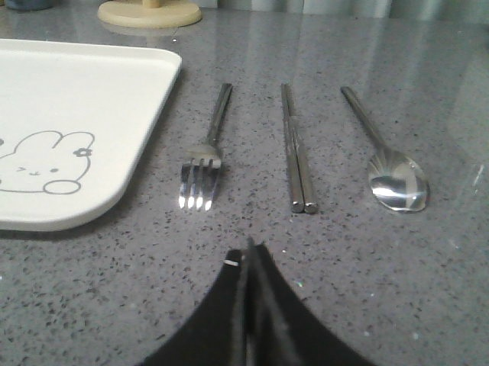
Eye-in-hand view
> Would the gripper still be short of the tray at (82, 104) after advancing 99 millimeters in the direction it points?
yes
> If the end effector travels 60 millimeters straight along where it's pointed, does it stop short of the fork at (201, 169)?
yes
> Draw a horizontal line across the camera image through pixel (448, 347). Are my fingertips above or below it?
above
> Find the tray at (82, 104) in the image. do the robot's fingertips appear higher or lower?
lower
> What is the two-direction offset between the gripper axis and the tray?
left 135 millimeters, up 16 millimeters
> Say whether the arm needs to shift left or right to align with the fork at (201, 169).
left
